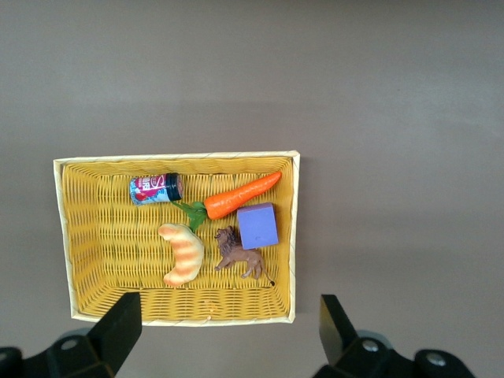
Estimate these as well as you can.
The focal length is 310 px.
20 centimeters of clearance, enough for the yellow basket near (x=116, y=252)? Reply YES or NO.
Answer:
NO.
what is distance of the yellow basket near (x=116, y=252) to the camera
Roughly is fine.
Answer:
55 centimeters.
